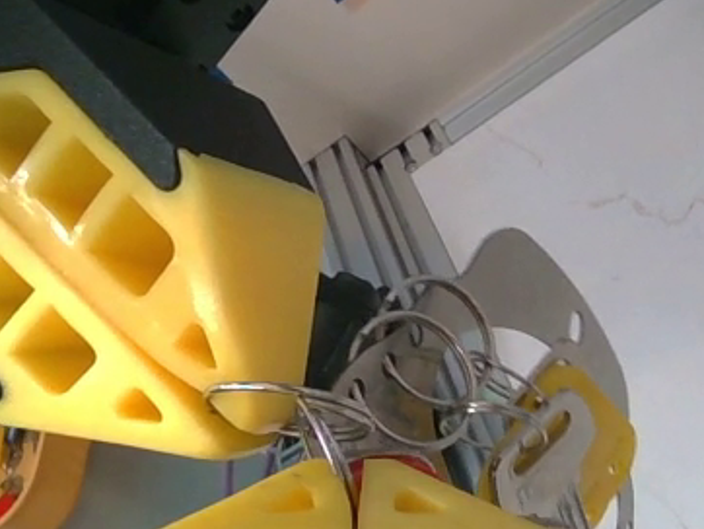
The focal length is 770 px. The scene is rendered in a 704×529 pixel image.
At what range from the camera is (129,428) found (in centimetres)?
10.6

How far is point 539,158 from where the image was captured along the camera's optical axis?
0.63 m

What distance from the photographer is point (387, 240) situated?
0.68m

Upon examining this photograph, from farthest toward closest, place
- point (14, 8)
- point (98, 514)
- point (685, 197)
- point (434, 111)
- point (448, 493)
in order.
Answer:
point (434, 111)
point (98, 514)
point (685, 197)
point (14, 8)
point (448, 493)

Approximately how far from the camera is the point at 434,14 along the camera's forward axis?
28.14 inches

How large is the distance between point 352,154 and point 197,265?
2.242ft

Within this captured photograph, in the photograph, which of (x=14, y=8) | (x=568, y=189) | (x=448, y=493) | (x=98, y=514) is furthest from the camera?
(x=98, y=514)

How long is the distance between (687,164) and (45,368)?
525 mm

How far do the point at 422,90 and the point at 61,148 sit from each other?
0.70 meters

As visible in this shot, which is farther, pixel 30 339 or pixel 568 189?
pixel 568 189

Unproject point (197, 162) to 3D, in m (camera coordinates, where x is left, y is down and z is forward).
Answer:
(0.020, -0.013, 0.098)

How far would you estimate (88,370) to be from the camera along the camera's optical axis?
0.11 meters

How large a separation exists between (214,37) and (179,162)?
0.227 feet

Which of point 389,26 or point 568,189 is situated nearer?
point 568,189

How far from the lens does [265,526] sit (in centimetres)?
7.5

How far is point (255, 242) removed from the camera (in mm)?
105

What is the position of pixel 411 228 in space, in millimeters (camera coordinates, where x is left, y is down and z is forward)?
(-52, -32, 674)

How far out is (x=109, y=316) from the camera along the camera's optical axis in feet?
0.34

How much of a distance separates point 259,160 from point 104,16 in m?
0.05

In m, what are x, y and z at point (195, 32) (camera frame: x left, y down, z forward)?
(0.032, -0.047, 0.153)

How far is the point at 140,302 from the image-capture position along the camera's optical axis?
0.10 meters

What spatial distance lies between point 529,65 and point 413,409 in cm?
64.1

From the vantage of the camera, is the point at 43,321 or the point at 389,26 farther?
the point at 389,26
